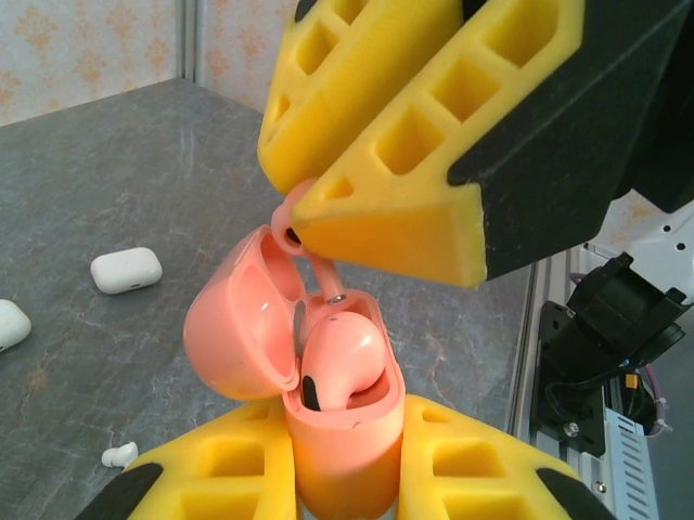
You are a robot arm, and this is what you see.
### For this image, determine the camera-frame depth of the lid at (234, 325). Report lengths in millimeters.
61 millimeters

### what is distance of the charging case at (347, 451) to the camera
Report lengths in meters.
0.066 meters

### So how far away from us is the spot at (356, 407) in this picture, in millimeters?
72 millimeters

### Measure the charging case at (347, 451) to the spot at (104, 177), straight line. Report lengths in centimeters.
56.4 centimeters

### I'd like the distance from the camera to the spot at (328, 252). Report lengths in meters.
0.091 meters

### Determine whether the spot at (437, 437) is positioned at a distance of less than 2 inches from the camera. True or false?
false

